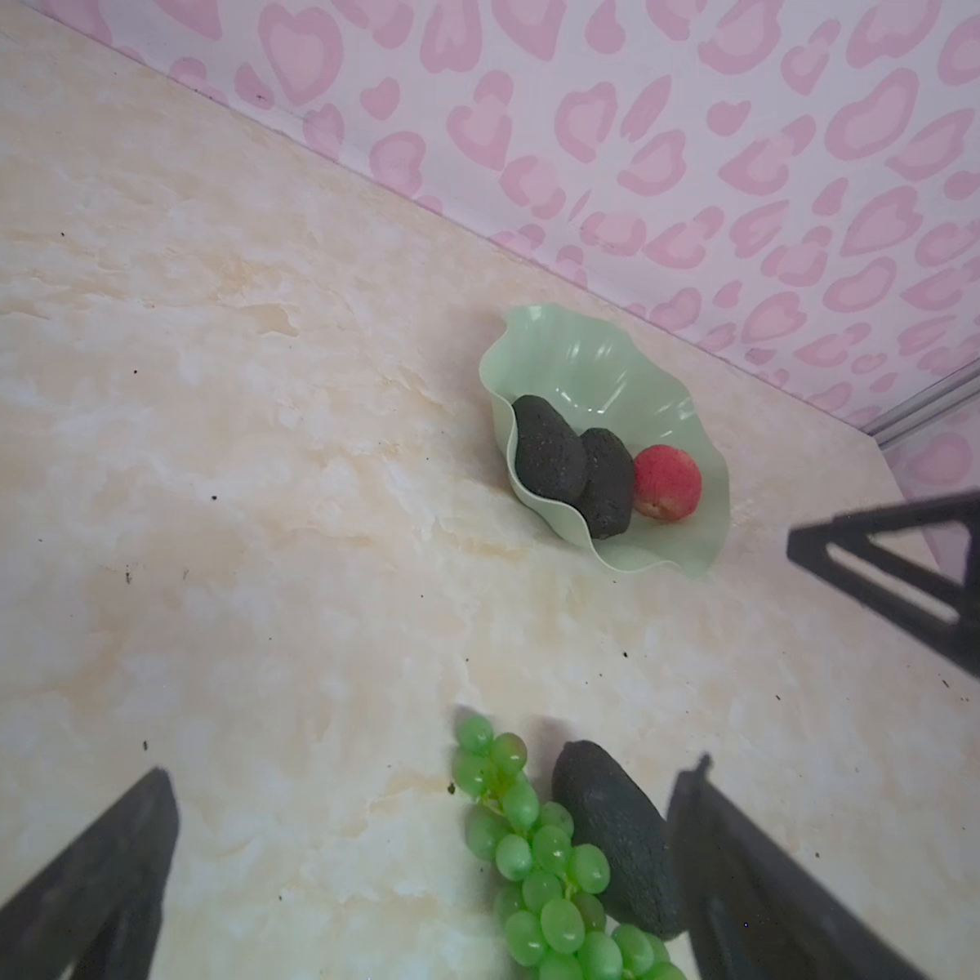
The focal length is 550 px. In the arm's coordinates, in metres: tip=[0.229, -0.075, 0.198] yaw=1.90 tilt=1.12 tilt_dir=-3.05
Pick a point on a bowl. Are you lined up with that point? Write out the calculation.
Bowl: at (560, 355)
Spot straight below the gripper: (218, 858)
Offset right in the picture ≈ 0.210 m
Offset up in the picture ≈ 0.338 m
Picture right, in the arm's axes = (cos(yaw), sin(yaw)) = (cos(1.90), sin(1.90)) = (-0.323, 0.946)
Picture up, in the arm's axes = (-sin(yaw), cos(yaw)) = (-0.946, -0.323)
Move = offset right * picture right + offset up * picture up = 0.210 * (-0.323, 0.946) + 0.338 * (-0.946, -0.323) = (-0.388, 0.089) m
New position = tip + move = (0.229, -0.075) + (-0.388, 0.089) = (-0.159, 0.014) m
Length of the move = sqrt((-0.388)^2 + 0.089^2) = 0.398 m
Lined up (within 0.02 m)? 0.398 >= 0.02, so no
